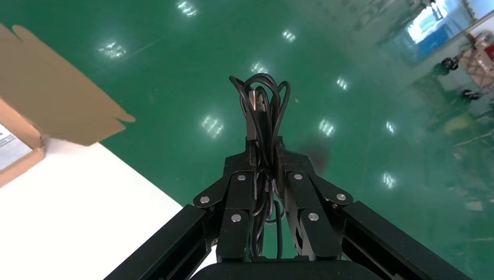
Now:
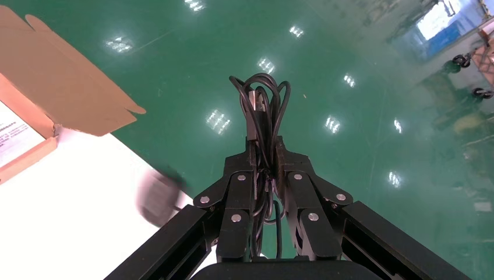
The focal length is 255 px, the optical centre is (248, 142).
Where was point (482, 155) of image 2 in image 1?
[472, 155]
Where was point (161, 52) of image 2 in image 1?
[152, 59]
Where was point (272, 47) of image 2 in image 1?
[264, 52]
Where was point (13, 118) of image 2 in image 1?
[0, 129]
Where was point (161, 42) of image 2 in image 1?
[152, 48]
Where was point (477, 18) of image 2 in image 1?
[464, 22]
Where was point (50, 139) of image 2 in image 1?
[37, 149]
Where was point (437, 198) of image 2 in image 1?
[430, 199]
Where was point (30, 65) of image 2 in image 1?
[17, 74]
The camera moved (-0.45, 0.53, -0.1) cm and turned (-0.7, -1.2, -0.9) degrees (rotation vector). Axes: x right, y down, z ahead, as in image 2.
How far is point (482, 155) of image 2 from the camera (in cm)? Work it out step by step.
Same point in image 1: (472, 155)
Lens distortion: small
Without the rotation = (472, 155) rotated by (0.7, 1.2, 0.9) degrees = (481, 156)
Parallax in x = 481 − 482 = -1 px, too small to triangulate
Depth by eye ≈ 161.4 cm
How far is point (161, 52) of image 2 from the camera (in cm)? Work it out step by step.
Same point in image 1: (152, 59)
Lens distortion: small
Without the rotation = (152, 59) rotated by (0.7, 1.2, 0.9) degrees = (159, 55)
Parallax in y = 55 − 52 = 3 px, too small to triangulate
Depth by eye ≈ 63.5 cm
